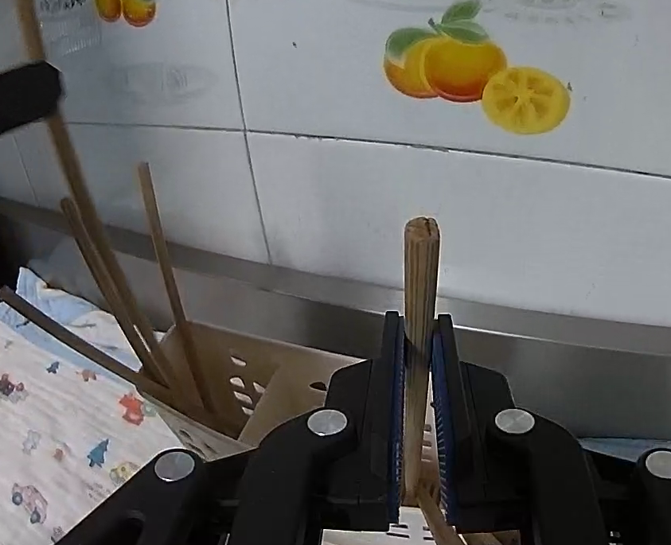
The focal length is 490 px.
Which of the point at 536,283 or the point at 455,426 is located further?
the point at 536,283

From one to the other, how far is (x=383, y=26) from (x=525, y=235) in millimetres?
147

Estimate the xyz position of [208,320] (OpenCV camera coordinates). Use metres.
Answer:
(-0.110, 0.043, 0.413)

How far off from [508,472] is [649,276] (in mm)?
248

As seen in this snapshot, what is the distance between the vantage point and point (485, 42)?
0.708ft

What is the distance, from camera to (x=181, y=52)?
292 mm

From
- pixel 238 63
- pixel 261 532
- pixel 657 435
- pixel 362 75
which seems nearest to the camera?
pixel 261 532

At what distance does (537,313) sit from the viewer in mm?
305

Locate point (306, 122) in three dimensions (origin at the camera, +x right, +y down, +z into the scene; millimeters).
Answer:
(-19, -90, 288)

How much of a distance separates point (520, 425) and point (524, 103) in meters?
0.198

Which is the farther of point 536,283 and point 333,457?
point 536,283

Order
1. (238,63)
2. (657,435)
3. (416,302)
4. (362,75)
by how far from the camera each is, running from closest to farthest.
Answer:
1. (416,302)
2. (362,75)
3. (238,63)
4. (657,435)

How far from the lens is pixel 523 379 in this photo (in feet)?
1.033

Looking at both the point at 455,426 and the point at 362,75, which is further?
the point at 362,75

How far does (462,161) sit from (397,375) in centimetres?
19.1

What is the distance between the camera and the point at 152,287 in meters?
0.425

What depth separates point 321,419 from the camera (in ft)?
0.277

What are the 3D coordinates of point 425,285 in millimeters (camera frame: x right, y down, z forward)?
(20, 3, 106)

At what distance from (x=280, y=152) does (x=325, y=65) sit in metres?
0.070

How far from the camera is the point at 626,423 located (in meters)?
0.307

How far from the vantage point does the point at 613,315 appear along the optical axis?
0.938ft

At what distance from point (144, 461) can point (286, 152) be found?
0.915ft

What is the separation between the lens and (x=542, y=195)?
0.255 metres
